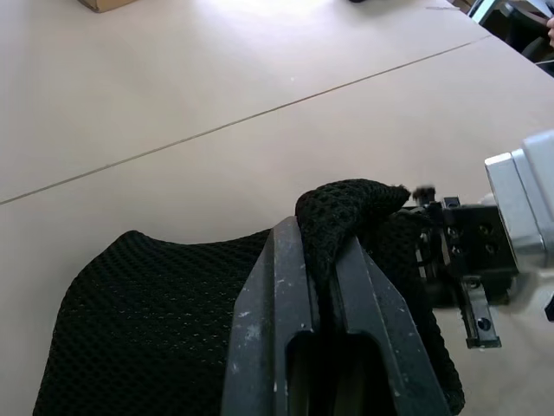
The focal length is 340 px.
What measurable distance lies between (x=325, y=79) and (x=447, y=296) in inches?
9.13

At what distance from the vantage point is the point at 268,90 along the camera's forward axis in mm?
279

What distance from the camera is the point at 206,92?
0.255m

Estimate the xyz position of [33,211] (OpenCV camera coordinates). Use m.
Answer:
(-0.122, 0.000, 0.169)

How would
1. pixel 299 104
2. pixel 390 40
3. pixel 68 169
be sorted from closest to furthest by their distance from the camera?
pixel 68 169 → pixel 299 104 → pixel 390 40

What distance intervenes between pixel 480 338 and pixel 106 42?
30.2 cm

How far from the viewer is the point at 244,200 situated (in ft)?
0.696

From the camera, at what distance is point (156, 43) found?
0.268 metres

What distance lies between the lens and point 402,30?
1.388 ft

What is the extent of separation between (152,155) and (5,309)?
10.9 cm

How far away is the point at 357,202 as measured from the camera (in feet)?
0.293

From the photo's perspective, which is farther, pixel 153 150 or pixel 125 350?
pixel 153 150

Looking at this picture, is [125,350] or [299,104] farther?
[299,104]

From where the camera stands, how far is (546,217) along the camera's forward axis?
115 millimetres

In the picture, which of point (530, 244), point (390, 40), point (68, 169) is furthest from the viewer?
point (390, 40)

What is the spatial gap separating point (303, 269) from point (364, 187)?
1.73 inches

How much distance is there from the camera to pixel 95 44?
0.247 m

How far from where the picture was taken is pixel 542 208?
11.7cm

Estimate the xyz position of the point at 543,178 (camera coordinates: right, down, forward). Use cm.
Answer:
(9.3, -1.1, 11.6)

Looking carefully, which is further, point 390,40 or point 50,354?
point 390,40

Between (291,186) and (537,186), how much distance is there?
13.8 cm

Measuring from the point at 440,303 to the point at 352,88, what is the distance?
229 mm

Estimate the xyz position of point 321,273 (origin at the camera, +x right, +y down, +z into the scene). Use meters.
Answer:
(0.009, 0.012, 0.067)
